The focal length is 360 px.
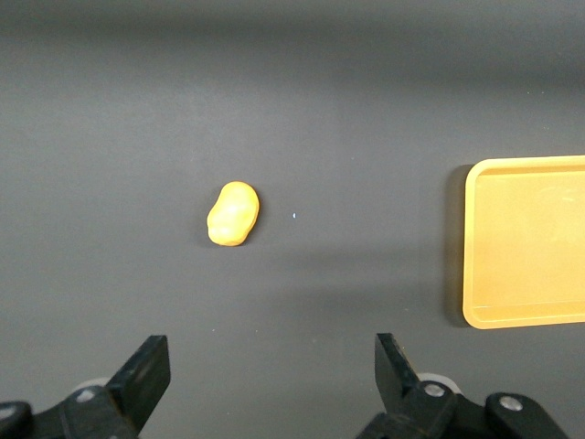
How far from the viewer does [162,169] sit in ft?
1.70

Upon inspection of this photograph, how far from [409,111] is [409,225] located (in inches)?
6.85

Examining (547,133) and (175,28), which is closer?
(175,28)

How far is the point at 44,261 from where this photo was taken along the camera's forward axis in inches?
20.55

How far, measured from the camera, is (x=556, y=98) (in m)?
0.55

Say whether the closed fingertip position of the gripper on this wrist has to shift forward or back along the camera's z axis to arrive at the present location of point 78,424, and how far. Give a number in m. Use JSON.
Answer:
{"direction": "back", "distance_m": 0.075}

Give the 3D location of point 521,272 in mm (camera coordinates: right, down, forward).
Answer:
(367, 79, 570)

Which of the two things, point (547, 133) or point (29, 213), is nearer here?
point (29, 213)

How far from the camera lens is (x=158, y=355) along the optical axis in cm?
14.0

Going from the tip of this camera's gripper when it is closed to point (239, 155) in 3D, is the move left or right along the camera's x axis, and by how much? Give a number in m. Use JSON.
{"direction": "left", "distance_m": 0.073}

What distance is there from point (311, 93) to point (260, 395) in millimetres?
478

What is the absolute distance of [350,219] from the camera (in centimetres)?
54.6

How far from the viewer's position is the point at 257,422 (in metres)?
0.57

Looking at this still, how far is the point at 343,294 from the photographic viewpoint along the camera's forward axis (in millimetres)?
559

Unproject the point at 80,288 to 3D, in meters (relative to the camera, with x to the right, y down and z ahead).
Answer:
(-0.324, 0.098, 0.530)

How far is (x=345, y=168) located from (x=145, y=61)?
327 millimetres

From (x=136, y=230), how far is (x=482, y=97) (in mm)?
561

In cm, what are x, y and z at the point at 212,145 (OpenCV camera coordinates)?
(-12.2, -11.4, 52.0)

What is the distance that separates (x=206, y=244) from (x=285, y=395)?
0.28 meters

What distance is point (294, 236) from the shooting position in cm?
54.4

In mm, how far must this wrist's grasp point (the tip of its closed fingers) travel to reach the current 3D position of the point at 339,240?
394

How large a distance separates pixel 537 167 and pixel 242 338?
529mm

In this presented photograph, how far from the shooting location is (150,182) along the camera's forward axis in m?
0.52

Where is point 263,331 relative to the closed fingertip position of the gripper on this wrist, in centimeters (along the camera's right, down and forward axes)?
(-4.0, 10.8, 39.3)

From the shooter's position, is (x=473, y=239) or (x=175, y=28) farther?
(x=473, y=239)
